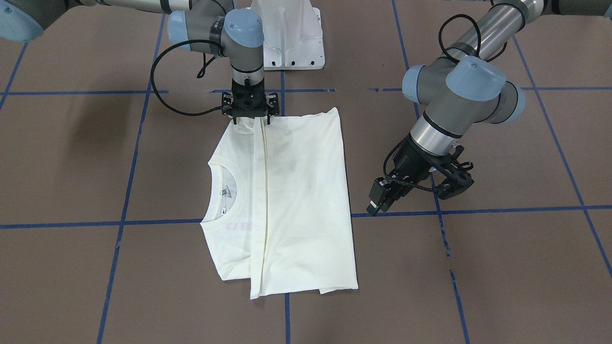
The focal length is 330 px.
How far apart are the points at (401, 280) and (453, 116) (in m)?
0.434
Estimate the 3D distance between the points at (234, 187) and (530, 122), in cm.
89.9
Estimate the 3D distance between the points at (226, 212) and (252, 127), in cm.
25.0
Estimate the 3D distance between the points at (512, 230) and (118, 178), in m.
1.025
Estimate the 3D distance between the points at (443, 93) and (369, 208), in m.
0.262
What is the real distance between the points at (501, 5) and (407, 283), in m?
0.650
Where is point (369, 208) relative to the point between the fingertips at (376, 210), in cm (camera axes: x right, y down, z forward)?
-1.9, -0.8, -2.5
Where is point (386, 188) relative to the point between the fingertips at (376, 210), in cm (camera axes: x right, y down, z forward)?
-0.3, -5.1, -10.2
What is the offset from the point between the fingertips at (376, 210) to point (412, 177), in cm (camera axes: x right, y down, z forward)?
4.3, -7.2, -10.5
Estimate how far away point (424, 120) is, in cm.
54.7
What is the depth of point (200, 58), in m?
1.038
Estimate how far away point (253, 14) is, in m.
0.661
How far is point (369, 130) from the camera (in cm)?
95.7
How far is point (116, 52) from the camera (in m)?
1.027
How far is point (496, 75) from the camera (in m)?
0.472
